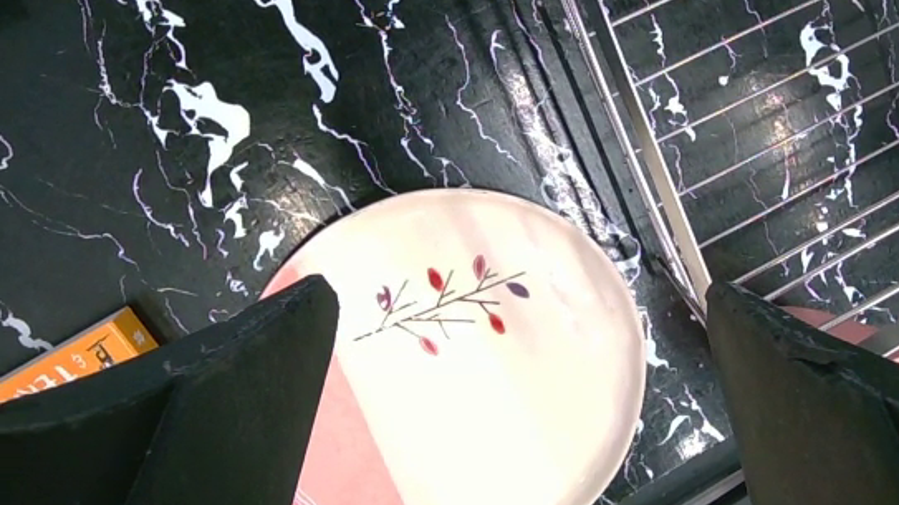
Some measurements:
Carrying the orange book at (x=120, y=338) to the dish rack at (x=878, y=85) means a horizontal move to the right in the frame.
The large pink plate at (x=480, y=413), compared to the dish rack at (x=878, y=85), appears on the left side in the image.
The vertical direction in the picture that takes the large pink plate at (x=480, y=413) to the dish rack at (x=878, y=85) is up.
In image terms, the vertical direction the orange book at (x=120, y=338) must move to reach the dish rack at (x=878, y=85) is up.
